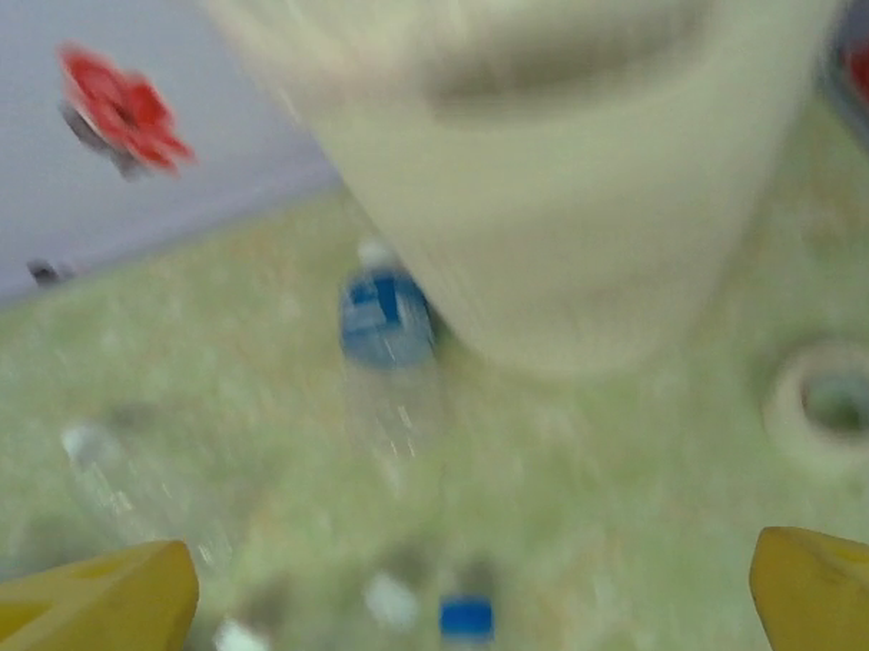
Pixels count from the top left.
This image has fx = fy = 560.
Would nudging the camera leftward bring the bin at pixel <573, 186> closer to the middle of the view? No.
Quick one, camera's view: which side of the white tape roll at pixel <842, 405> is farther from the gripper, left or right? Right.
